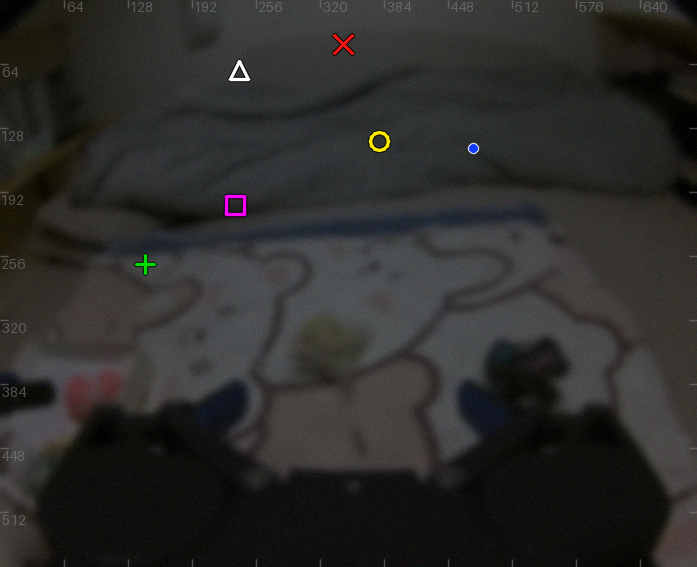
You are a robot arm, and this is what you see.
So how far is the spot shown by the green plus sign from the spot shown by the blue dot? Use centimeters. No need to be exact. 73
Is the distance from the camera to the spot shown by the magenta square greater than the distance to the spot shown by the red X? No.
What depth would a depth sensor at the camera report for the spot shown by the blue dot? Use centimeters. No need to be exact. 63
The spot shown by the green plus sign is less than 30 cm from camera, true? No.
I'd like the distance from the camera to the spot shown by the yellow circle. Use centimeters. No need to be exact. 67
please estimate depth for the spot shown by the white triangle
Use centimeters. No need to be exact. 90
